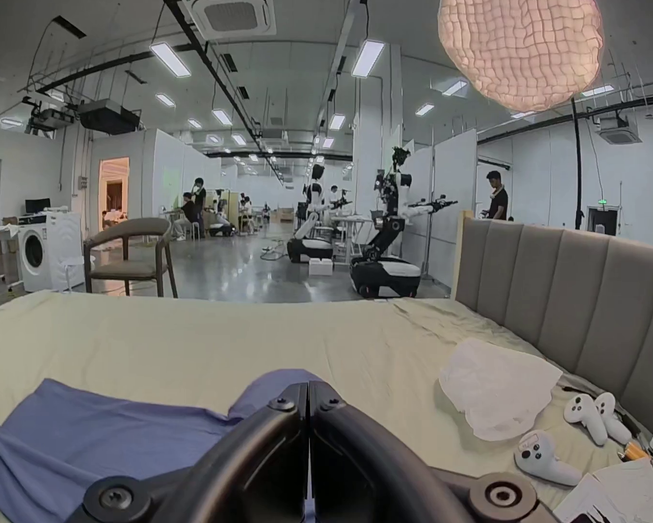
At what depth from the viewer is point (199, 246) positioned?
17.781 ft

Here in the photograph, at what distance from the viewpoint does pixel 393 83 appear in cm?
550.8

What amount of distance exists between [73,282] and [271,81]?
696.0 cm

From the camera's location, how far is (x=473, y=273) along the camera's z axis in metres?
0.966

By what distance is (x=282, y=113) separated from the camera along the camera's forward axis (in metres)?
7.609

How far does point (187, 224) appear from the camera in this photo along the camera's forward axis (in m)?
6.337

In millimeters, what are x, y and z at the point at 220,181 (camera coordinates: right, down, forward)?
(-3038, -2341, 7340)

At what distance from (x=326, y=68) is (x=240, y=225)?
4744mm

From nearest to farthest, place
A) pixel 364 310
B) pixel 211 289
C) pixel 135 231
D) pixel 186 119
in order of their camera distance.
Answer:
pixel 364 310
pixel 135 231
pixel 211 289
pixel 186 119

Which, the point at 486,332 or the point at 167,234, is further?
the point at 167,234

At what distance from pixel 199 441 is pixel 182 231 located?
6882 millimetres

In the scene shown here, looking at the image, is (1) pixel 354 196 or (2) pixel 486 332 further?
(1) pixel 354 196

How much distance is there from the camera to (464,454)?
0.324 meters

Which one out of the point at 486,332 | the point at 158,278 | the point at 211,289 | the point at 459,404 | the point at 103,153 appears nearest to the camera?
the point at 459,404

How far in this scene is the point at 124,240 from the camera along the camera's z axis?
172.0cm

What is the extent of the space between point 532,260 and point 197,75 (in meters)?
7.863

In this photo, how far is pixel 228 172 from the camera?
7239 millimetres

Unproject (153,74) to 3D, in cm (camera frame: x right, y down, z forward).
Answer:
(-450.2, -498.1, 515.2)

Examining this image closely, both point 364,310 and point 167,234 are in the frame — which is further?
point 167,234

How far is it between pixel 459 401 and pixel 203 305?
853mm

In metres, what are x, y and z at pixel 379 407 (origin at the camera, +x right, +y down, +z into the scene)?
(0.101, 0.268, 0.454)

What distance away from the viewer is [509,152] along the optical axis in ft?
23.073

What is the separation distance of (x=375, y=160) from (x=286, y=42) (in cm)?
371.4
